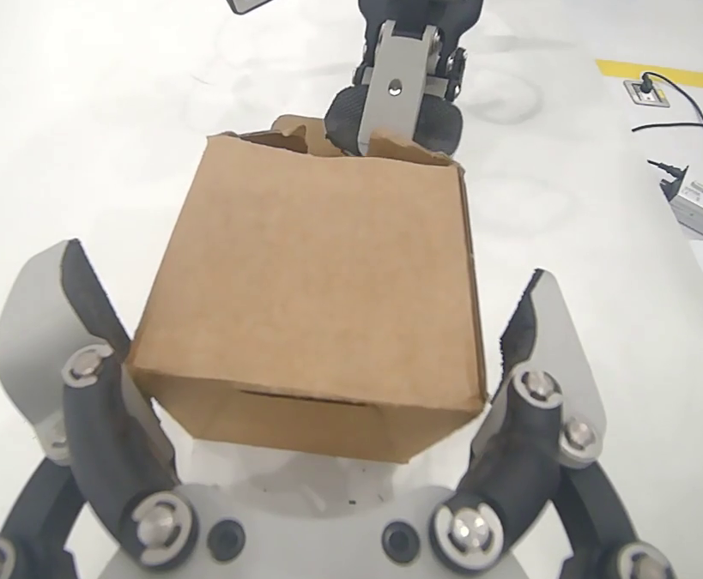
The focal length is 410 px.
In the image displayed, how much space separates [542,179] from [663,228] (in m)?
0.072

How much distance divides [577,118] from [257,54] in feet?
0.771

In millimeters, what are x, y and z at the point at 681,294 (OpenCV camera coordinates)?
(170, 3, 219)

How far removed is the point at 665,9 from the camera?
1659mm

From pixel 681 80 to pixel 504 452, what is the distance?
6.160 ft

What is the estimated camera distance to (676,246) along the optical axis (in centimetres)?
23.6

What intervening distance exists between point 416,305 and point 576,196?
0.643 feet

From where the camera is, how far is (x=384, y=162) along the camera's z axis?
0.425ft

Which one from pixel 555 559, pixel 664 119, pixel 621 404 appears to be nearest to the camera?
pixel 555 559

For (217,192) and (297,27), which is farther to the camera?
(297,27)

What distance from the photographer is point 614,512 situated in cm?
7.7

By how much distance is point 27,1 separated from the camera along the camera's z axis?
303 millimetres

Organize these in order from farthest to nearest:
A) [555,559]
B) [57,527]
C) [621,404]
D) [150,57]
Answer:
[150,57] > [621,404] > [555,559] > [57,527]

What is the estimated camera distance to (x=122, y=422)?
71 mm

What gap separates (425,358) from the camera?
9.5 centimetres

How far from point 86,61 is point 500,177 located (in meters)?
0.301

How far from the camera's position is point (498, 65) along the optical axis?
12.27 inches

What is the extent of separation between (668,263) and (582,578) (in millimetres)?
214

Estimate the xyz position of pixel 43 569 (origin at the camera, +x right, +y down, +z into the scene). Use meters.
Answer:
(-0.051, 0.047, 0.064)

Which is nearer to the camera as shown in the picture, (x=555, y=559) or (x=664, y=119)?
(x=555, y=559)

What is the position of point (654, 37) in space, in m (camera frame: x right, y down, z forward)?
(1.177, -0.969, 1.525)

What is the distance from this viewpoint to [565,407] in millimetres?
86

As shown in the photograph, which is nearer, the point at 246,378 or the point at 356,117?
the point at 246,378
